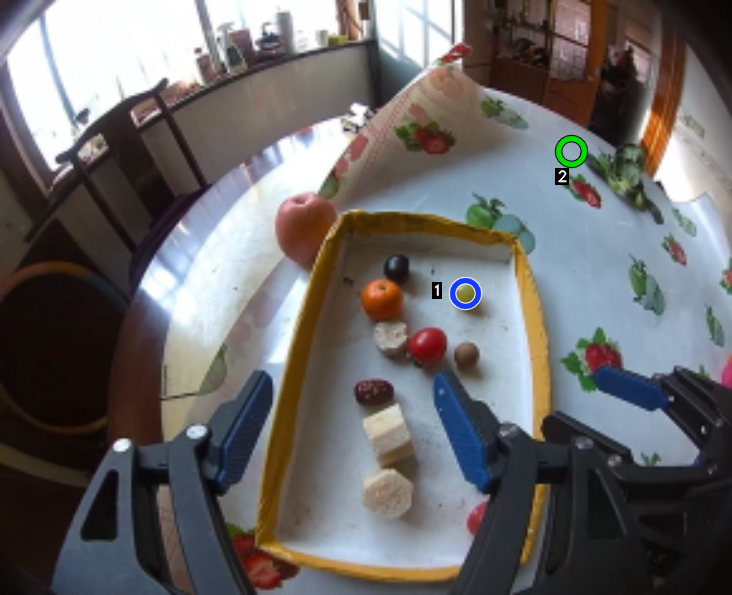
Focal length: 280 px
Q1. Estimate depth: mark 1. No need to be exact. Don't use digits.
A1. nine inches

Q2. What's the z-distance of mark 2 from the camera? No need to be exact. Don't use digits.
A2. thirteen inches

